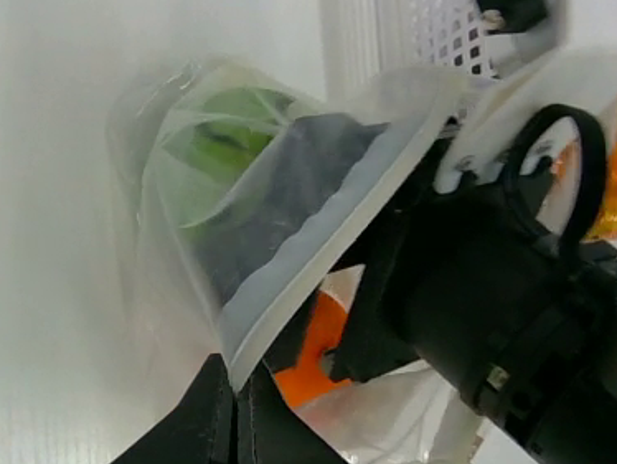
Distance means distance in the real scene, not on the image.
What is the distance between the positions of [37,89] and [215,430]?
0.246 metres

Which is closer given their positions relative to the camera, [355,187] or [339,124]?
[355,187]

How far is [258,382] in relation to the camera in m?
0.120

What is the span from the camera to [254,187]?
0.615 feet

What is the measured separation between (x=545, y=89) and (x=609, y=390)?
3.06 inches

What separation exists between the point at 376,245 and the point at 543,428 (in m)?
0.068

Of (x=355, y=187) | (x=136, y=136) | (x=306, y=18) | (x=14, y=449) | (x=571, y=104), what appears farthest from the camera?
(x=306, y=18)

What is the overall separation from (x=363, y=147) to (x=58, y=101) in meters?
0.182

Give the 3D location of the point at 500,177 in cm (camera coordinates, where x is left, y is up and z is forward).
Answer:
(-5.6, 1.6, 20.1)

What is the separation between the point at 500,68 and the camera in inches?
7.08

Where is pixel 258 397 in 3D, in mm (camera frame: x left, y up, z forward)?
(9, -29, 111)

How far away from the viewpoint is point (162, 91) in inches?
13.18

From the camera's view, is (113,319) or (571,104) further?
(113,319)

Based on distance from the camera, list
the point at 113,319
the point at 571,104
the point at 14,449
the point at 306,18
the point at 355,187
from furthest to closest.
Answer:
the point at 306,18, the point at 113,319, the point at 14,449, the point at 571,104, the point at 355,187

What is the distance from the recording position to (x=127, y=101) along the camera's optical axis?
0.321 metres

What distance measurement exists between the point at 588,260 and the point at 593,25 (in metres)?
0.060

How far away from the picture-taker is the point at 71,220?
0.965ft

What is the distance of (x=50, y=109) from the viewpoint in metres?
0.295

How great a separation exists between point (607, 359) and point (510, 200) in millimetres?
66

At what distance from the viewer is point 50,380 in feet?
0.910

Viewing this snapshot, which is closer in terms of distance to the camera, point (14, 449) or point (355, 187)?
point (355, 187)

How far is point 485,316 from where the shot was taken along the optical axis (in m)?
0.185

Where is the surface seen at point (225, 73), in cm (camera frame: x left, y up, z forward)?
(4.6, 8.5, 35.4)
